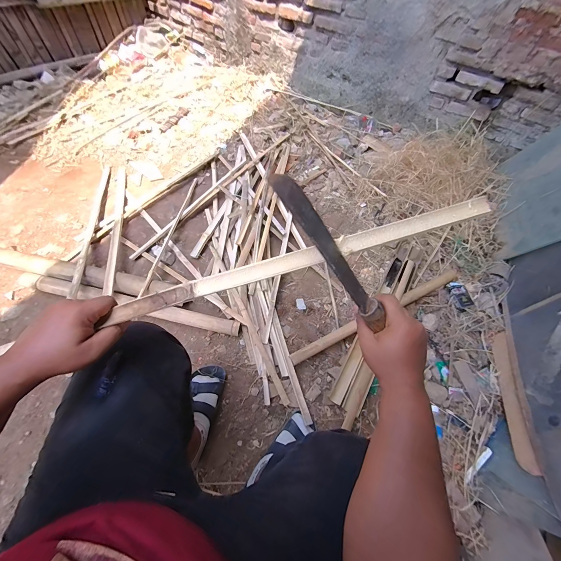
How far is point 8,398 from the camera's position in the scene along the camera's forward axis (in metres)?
0.296

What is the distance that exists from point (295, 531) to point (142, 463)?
0.751 ft

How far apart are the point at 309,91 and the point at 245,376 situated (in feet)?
6.263

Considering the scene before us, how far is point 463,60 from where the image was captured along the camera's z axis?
135.1cm

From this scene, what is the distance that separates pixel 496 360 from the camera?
877mm

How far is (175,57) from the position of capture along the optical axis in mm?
1987

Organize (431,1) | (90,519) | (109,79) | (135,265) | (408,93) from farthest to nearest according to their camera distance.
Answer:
(109,79) > (408,93) > (431,1) > (135,265) > (90,519)

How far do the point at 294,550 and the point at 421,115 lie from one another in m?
2.002

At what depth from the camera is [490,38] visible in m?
1.260

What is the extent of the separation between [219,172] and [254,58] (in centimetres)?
114.4

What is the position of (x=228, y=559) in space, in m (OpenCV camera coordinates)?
(-0.067, 0.360, 0.336)

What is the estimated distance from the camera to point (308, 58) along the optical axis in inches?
66.51

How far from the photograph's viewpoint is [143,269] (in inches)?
39.88

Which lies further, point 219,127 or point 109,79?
point 109,79

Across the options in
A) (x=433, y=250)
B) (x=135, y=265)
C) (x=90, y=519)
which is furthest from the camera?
(x=433, y=250)

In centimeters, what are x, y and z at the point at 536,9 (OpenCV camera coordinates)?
(111.5, -118.4, 113.4)

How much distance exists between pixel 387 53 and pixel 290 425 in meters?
1.923

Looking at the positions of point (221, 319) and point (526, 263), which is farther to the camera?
point (526, 263)

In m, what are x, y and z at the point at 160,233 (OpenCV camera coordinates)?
(-0.491, -0.191, 1.068)

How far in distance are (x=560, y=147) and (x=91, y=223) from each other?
6.766 feet

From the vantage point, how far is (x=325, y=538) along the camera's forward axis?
31.5 centimetres

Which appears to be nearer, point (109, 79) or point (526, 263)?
point (526, 263)

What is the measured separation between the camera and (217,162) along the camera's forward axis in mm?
1377
